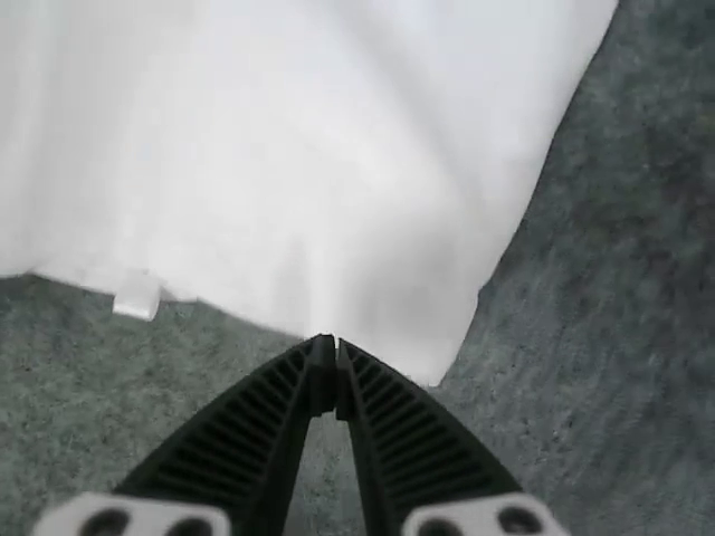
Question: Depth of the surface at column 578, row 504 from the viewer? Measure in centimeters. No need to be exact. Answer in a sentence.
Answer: Along the camera's viewing axis, the surface at column 578, row 504 is 21 centimeters out.

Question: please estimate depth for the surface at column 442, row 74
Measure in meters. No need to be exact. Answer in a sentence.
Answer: The z-distance from the camera to the surface at column 442, row 74 is 0.16 meters.

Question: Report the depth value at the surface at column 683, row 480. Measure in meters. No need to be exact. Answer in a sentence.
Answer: The depth of the surface at column 683, row 480 is 0.21 meters.

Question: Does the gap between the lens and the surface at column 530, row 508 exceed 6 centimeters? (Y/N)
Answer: Y

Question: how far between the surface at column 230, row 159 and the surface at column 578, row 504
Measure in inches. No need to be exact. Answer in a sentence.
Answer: The vector from the surface at column 230, row 159 to the surface at column 578, row 504 has a length of 8 inches.

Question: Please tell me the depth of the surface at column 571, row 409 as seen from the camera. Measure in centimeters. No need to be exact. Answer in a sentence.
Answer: The surface at column 571, row 409 sits 20 centimeters from the camera.

